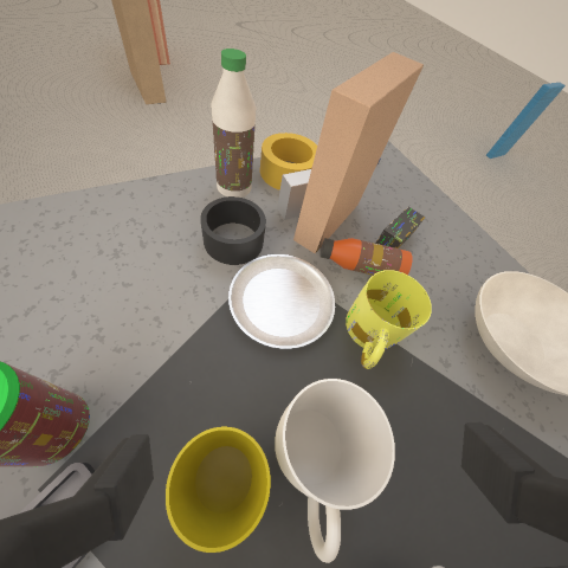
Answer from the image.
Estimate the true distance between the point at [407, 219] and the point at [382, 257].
Around 107 millimeters

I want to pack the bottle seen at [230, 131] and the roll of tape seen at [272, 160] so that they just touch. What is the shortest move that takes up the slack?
Around 27 millimeters

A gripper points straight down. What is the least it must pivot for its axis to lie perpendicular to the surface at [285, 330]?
Around 1°

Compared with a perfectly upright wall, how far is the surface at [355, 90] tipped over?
Around 90°

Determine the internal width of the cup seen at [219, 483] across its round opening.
Around 67 millimeters

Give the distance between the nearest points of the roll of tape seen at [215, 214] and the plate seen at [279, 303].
Around 8 millimeters

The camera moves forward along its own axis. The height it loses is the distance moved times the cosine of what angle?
Around 33°

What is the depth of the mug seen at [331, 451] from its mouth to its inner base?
Around 106 millimeters

